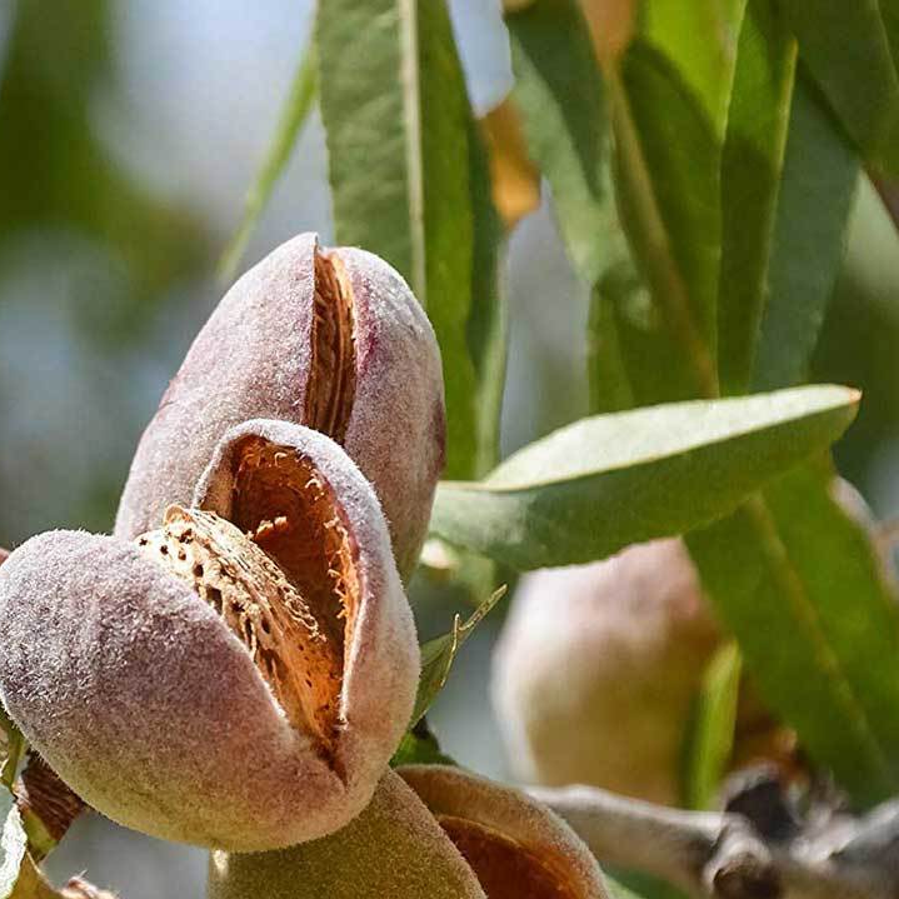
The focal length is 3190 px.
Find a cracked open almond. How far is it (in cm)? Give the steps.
Position in the image: (215, 650)
Edges: (28, 733), (395, 572)
Size in pixels = sqrt((395 - 28)**2 + (733 - 572)**2) = 401 px
Physical size ~ 3.4 cm
Depth = focal length * physical size / size in pixels = 3190 * 3.4 / 401 = 27.0 cm
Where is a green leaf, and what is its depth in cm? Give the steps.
Position in the image: (637, 477)
Edges: (434, 533), (854, 409)
Size in pixels = sqrt((854 - 434)**2 + (533 - 409)**2) = 438 px
Physical size ~ 4.6 cm
Depth = focal length * physical size / size in pixels = 3190 * 4.6 / 438 = 33.5 cm
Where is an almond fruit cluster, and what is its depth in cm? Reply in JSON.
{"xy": [305, 723], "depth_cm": 27.0}
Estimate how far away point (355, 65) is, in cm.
39.0
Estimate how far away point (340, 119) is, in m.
0.39
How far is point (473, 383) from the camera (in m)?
0.37
